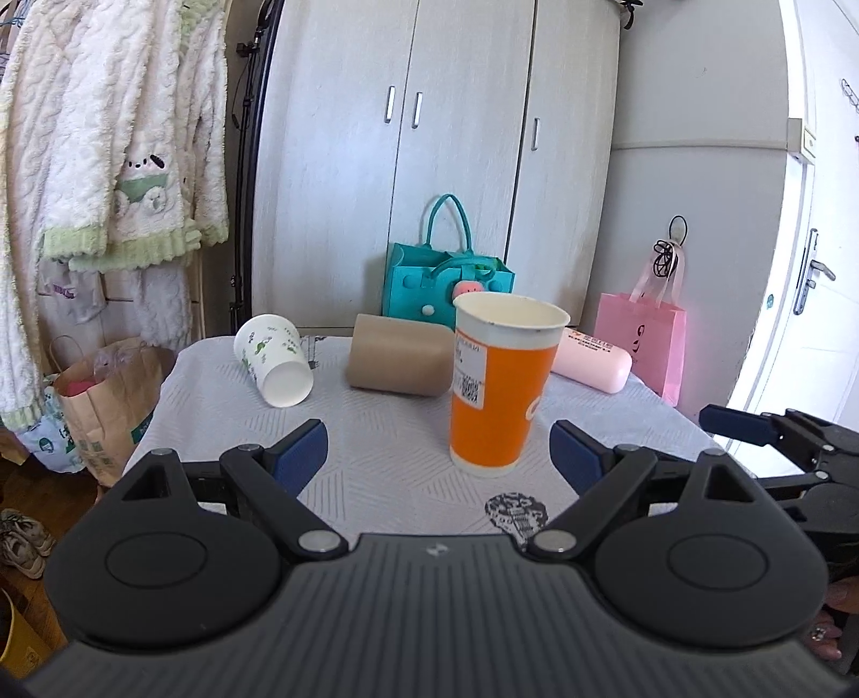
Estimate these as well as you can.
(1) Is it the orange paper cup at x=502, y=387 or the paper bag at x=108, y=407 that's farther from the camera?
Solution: the paper bag
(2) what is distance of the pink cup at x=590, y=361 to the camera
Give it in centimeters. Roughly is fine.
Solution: 47 cm
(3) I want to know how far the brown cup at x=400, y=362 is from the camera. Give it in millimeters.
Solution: 383 mm
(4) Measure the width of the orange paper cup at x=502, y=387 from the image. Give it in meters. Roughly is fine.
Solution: 0.07 m
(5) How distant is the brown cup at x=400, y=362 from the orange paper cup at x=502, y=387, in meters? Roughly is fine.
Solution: 0.14 m
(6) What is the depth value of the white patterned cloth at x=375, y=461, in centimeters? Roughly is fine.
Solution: 30 cm
